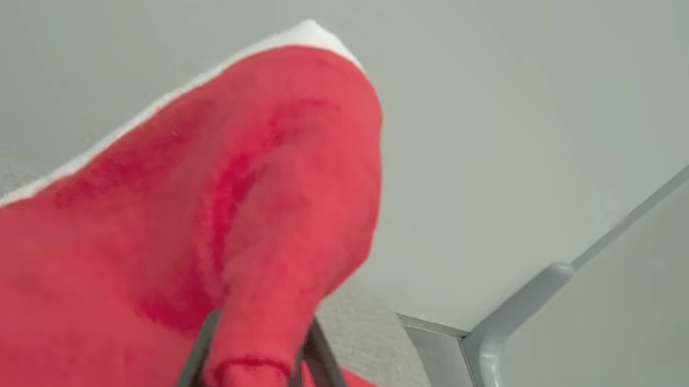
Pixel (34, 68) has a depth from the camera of 515 mm.
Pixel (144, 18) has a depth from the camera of 508 mm.
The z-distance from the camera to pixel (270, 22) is 531 mm.
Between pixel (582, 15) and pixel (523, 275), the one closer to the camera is pixel (582, 15).
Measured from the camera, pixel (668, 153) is 710 mm away.
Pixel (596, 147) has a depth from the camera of 689 mm.
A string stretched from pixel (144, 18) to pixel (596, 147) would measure 473 mm.
